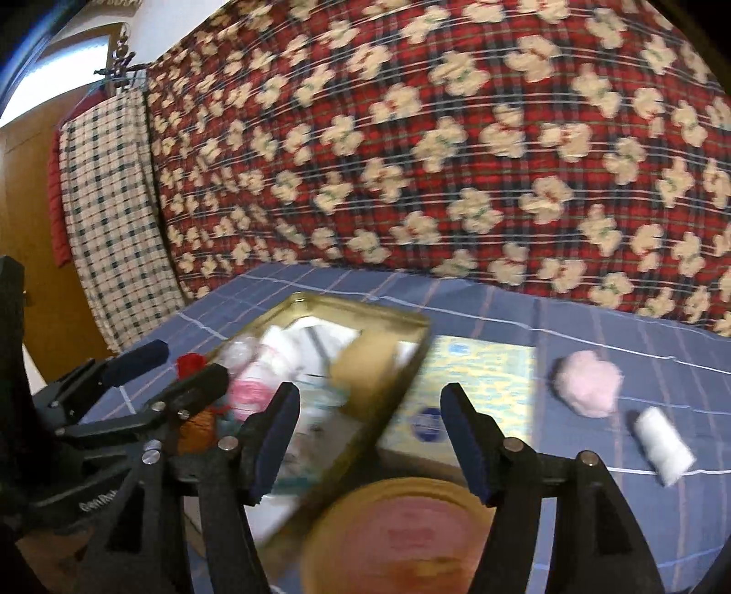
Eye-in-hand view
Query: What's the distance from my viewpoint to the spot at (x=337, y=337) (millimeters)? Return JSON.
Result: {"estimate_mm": 345}
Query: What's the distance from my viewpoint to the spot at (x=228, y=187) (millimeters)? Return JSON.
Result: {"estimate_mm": 574}
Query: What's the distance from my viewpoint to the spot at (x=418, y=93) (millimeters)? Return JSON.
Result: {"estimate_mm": 297}
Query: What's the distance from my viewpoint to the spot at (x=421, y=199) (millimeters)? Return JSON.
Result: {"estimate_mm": 397}
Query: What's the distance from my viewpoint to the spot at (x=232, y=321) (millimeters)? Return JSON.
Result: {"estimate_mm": 432}
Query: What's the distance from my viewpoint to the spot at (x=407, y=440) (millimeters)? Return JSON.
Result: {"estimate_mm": 165}
